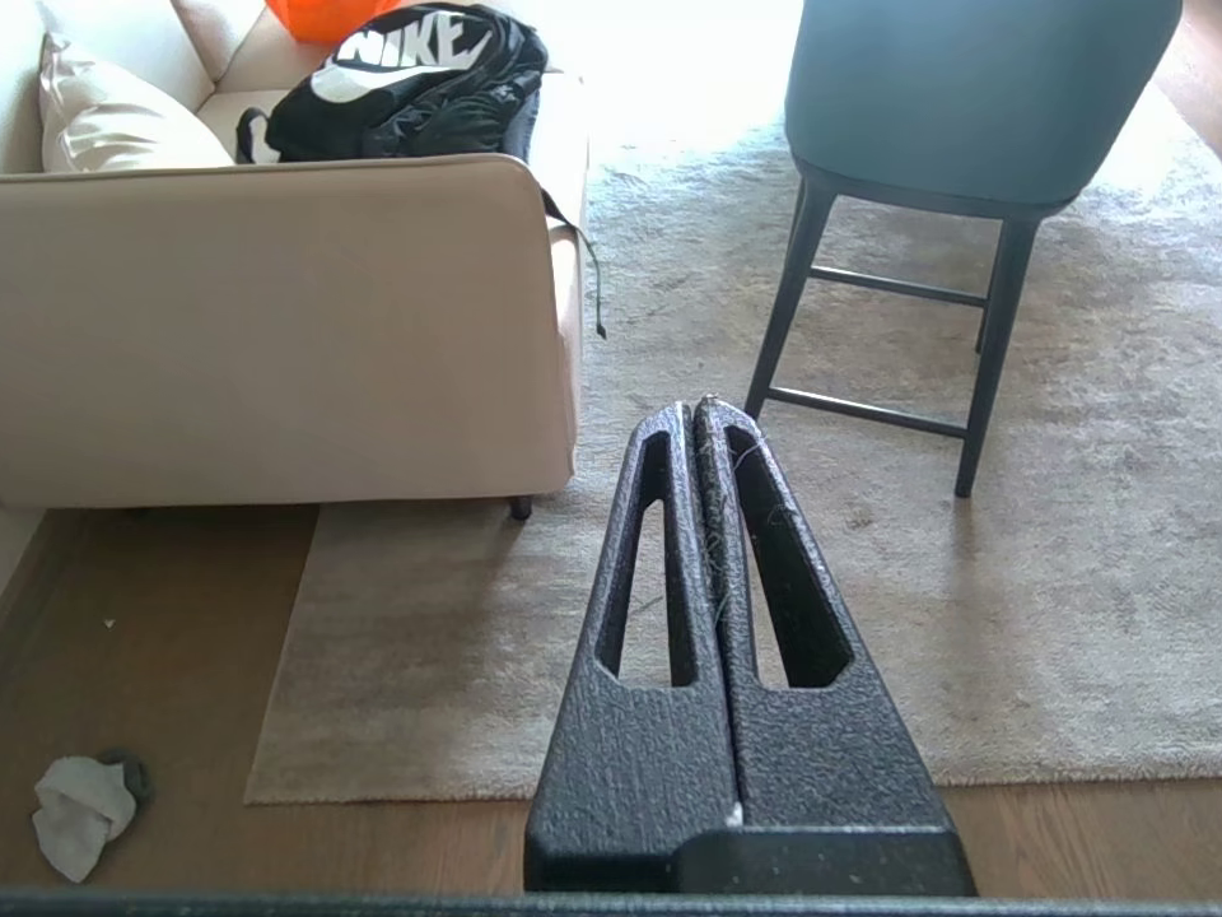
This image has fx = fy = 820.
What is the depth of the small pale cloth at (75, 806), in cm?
101.6
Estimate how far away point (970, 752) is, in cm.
108.5
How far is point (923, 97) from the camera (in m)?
0.900
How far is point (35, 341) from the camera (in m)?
0.942
